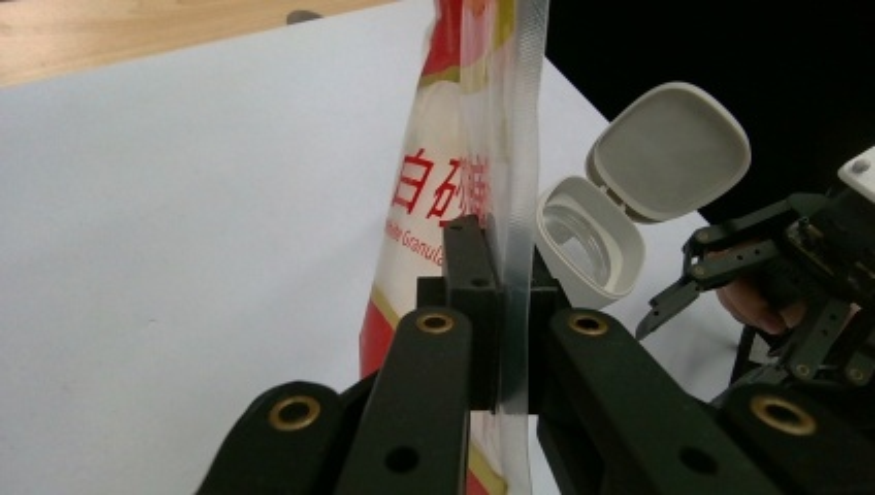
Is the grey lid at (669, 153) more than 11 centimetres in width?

no

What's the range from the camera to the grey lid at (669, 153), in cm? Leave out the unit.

26.7

